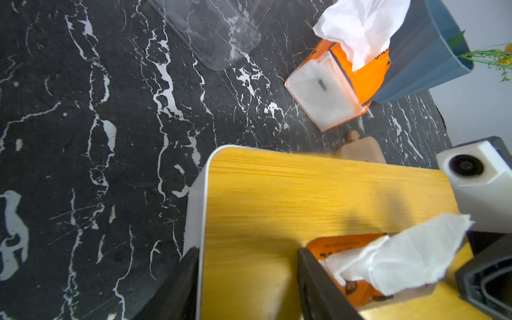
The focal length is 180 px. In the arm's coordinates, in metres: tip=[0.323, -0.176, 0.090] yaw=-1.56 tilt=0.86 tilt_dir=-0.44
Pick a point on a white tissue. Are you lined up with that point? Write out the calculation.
White tissue: at (410, 258)
Where the gripper would land if lowered vertically: (250, 257)
Gap right in the picture ≈ 0.069 m
Gap up in the picture ≈ 0.000 m
Picture right, in the arm's axes = (cos(yaw), sin(yaw)) = (cos(-1.56), sin(-1.56)) = (0.011, -1.000)
Picture up, in the arm's axes = (-sin(yaw), cos(yaw)) = (1.000, 0.011)
Move = gap right × picture right + gap up × picture up = 0.069 × (0.011, -1.000) + 0.000 × (1.000, 0.011) = (0.001, -0.069) m
Goal = tip + move = (0.323, -0.176) + (0.001, -0.069) = (0.324, -0.245) m
Distance to move = √(0.001² + (-0.069)²) = 0.069 m
Lined up (within 0.02 m)? 0.069 ≥ 0.02, so no
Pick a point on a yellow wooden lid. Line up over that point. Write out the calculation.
Yellow wooden lid: at (305, 194)
Where the gripper would land if lowered vertically: (250, 257)
Gap right in the picture ≈ 0.028 m
Gap up in the picture ≈ 0.031 m
Picture right, in the arm's axes = (cos(yaw), sin(yaw)) = (cos(-1.56), sin(-1.56)) = (0.011, -1.000)
Picture up, in the arm's axes = (-sin(yaw), cos(yaw)) = (1.000, 0.011)
Move = gap right × picture right + gap up × picture up = 0.028 × (0.011, -1.000) + 0.031 × (1.000, 0.011) = (0.031, -0.028) m
Goal = tip + move = (0.323, -0.176) + (0.031, -0.028) = (0.354, -0.204) m
Distance to move = √(0.031² + (-0.028)²) = 0.042 m
Lined up to begin with (within 0.02 m)? 0.042 ≥ 0.02, so no
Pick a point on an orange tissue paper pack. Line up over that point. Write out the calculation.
Orange tissue paper pack: at (318, 247)
Where the gripper would land if lowered vertically: (250, 257)
Gap right in the picture ≈ 0.033 m
Gap up in the picture ≈ 0.005 m
Picture right, in the arm's axes = (cos(yaw), sin(yaw)) = (cos(-1.56), sin(-1.56)) = (0.011, -1.000)
Picture up, in the arm's axes = (-sin(yaw), cos(yaw)) = (1.000, 0.011)
Move = gap right × picture right + gap up × picture up = 0.033 × (0.011, -1.000) + 0.005 × (1.000, 0.011) = (0.005, -0.033) m
Goal = tip + move = (0.323, -0.176) + (0.005, -0.033) = (0.328, -0.209) m
Distance to move = √(0.005² + (-0.033)²) = 0.033 m
Lined up to begin with (within 0.02 m)? 0.033 ≥ 0.02, so no
